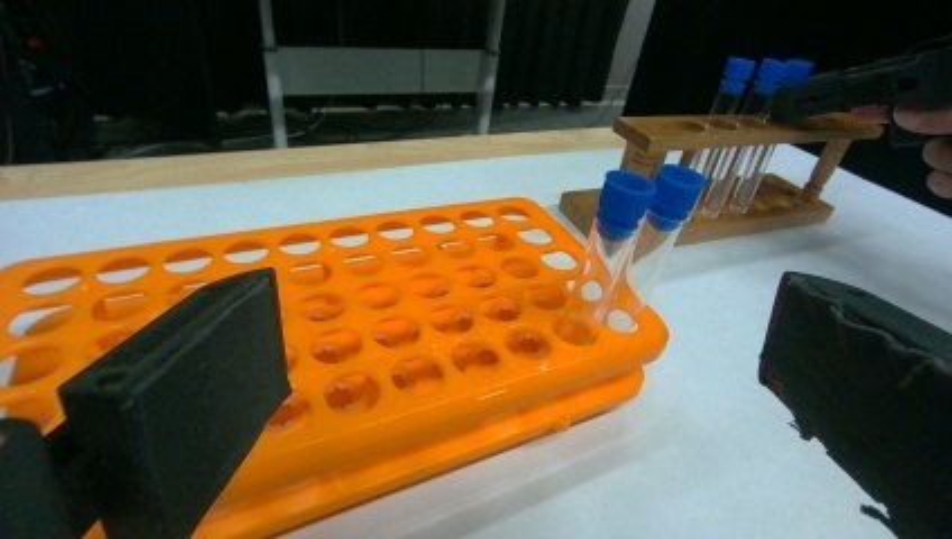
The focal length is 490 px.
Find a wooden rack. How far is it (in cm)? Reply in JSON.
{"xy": [789, 207], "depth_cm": 40.9}
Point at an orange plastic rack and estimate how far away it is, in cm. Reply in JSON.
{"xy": [434, 371], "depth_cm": 17.5}
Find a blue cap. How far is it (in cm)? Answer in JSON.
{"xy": [625, 189], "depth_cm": 15.2}
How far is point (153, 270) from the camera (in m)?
0.195
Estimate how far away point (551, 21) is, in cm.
230.3
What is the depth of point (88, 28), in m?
1.466
